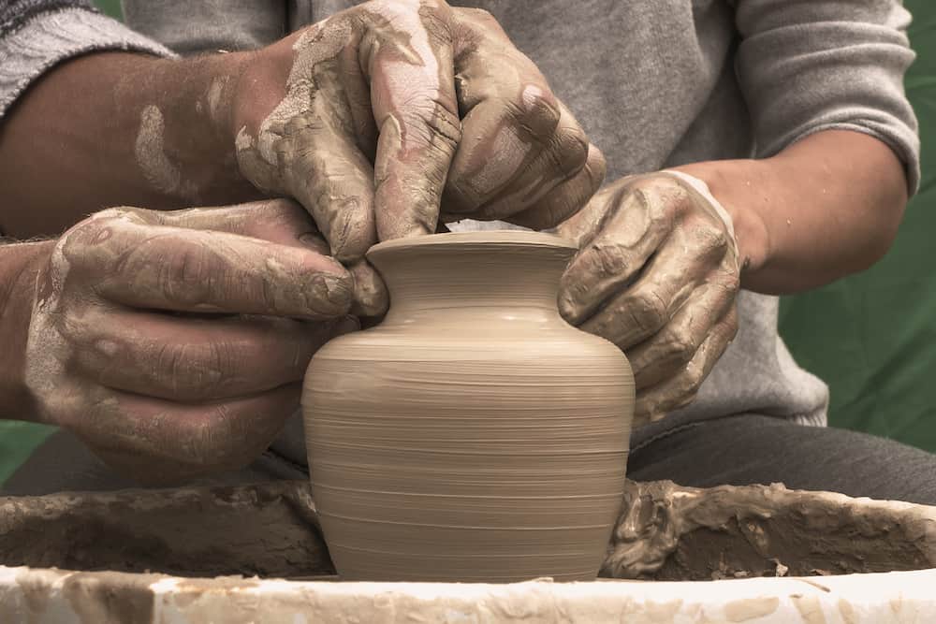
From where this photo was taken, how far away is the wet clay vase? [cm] 65.1
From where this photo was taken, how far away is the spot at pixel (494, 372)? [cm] 65.0
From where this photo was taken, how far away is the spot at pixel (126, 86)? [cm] 90.2
